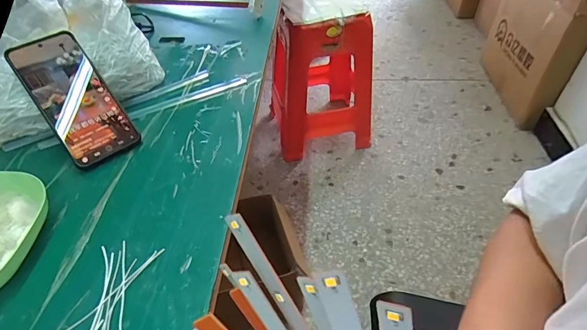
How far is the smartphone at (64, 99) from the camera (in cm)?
42.1
